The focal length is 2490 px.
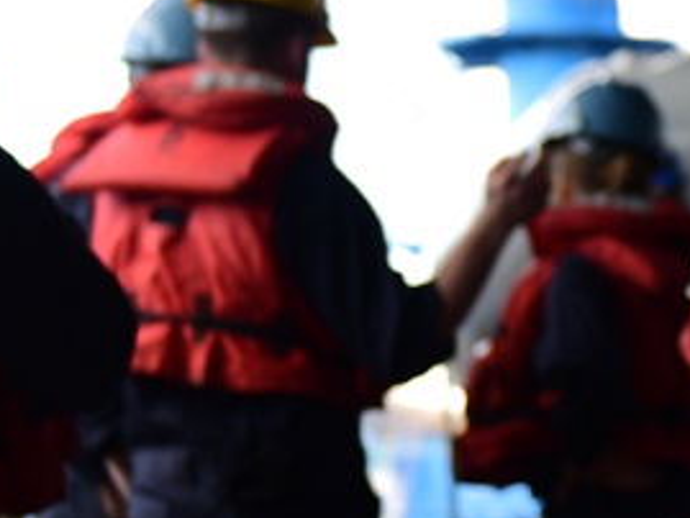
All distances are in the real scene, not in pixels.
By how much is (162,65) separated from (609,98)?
1237 mm

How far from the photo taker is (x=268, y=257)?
17.4 feet

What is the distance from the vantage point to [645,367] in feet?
20.6

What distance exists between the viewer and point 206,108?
5.44m

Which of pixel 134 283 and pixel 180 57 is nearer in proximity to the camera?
pixel 134 283

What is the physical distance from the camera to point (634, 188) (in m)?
6.78

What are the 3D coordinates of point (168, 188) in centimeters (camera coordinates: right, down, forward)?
(-38, -15, 542)

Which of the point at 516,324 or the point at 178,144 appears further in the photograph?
the point at 516,324

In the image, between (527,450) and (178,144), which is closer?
(178,144)

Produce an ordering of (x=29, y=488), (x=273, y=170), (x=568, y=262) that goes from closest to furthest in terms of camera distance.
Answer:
(x=29, y=488)
(x=273, y=170)
(x=568, y=262)

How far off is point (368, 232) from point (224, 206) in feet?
1.20

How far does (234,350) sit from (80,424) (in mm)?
507

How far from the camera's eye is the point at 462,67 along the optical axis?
2347 centimetres

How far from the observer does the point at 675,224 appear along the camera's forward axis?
6.46 m

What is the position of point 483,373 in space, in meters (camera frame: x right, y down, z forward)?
(0.37, 0.30, 6.60)

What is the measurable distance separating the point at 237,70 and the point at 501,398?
138 centimetres

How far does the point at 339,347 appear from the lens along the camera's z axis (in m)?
5.29

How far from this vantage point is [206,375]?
5.32 metres

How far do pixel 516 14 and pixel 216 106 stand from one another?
1796 centimetres

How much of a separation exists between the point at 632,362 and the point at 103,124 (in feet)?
4.76

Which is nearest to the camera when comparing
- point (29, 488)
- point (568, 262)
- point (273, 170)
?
point (29, 488)

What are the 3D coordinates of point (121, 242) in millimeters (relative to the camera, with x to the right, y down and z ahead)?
(-492, -37, 5534)

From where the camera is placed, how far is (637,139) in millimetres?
6803
